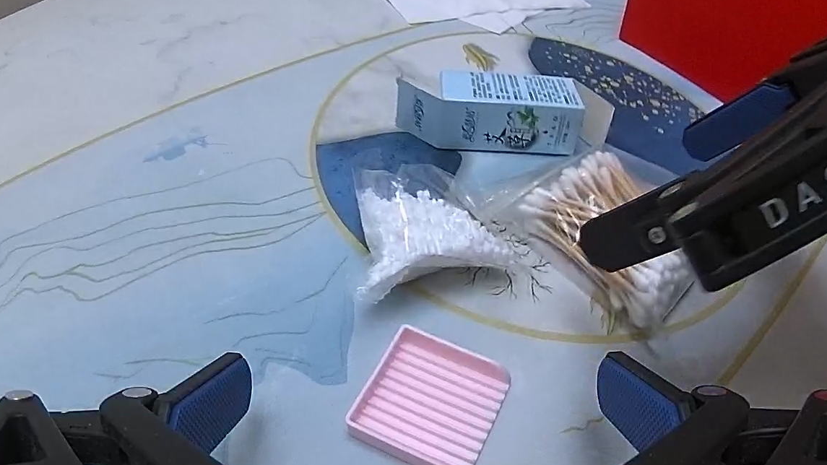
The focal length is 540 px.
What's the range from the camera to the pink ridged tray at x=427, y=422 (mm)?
167
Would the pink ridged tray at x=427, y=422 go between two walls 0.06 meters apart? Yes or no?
yes
